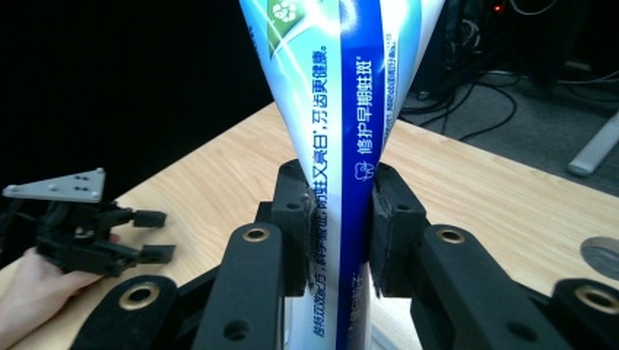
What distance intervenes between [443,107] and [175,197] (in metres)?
1.448

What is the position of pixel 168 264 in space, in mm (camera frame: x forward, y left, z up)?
(397, 176, -113)

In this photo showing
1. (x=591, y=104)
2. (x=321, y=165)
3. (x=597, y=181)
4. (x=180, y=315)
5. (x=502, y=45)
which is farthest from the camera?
(x=502, y=45)

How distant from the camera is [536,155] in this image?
124.2cm

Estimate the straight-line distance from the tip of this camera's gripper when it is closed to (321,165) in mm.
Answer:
30

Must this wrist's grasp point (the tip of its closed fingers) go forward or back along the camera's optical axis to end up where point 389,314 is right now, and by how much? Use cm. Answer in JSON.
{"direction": "forward", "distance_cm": 19.0}

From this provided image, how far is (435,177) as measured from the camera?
41.7 cm

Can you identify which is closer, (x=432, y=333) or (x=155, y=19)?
(x=432, y=333)

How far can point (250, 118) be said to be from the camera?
618mm

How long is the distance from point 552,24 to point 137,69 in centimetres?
145.8

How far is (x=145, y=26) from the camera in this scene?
1.967ft

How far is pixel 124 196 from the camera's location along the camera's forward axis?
1.693 ft

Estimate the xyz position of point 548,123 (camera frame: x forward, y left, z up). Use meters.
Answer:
(1.357, -1.032, 0.222)

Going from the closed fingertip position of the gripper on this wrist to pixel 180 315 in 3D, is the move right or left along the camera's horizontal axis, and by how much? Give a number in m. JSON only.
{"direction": "left", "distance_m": 0.034}

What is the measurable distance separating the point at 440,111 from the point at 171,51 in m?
1.306

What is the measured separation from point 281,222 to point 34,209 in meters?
0.358

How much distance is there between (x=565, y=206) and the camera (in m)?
0.350

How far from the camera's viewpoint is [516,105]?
1482mm

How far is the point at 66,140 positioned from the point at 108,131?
72mm

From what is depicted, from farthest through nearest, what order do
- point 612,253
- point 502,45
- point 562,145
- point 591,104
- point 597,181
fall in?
1. point 502,45
2. point 591,104
3. point 562,145
4. point 597,181
5. point 612,253

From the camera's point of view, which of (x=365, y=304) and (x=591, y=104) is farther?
(x=591, y=104)

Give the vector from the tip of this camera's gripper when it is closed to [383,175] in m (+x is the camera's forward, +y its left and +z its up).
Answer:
(-0.018, -0.013, 0.006)

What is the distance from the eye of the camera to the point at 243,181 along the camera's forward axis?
48.4 centimetres

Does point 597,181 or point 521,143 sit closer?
point 597,181

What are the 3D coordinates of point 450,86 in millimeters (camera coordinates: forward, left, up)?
(1560, -698, 435)

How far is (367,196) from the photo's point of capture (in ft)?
0.287

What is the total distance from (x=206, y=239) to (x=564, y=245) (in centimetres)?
40.4
